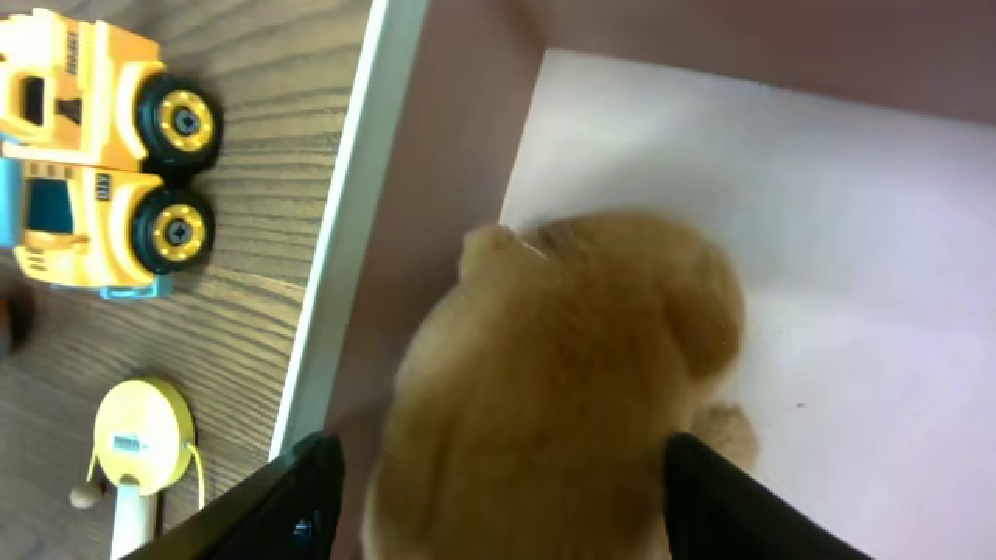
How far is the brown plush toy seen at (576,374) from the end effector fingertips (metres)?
0.023 metres
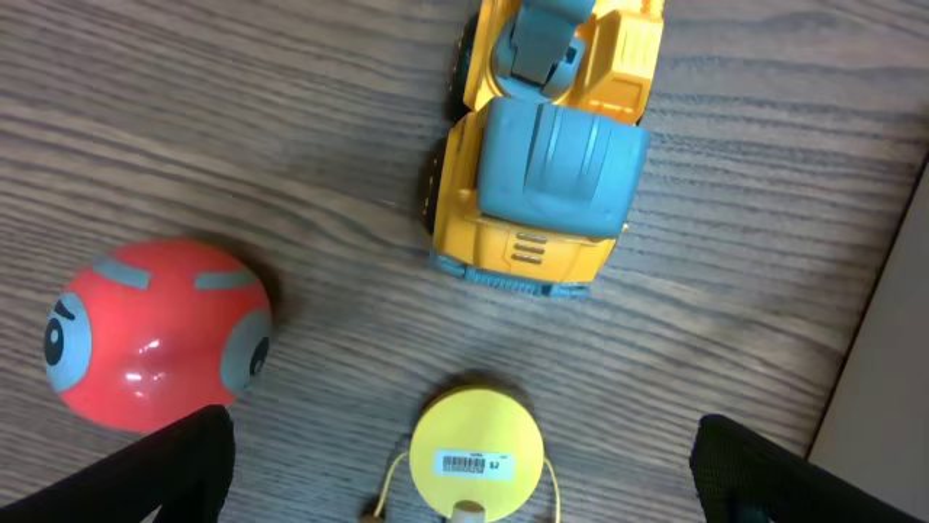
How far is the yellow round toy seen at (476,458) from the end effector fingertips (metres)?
0.087 metres
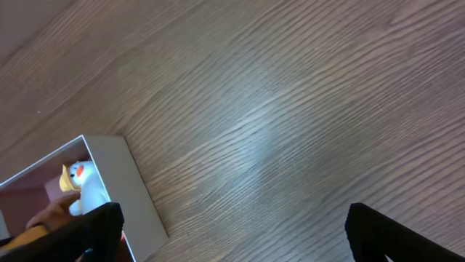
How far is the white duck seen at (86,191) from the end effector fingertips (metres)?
0.332 metres
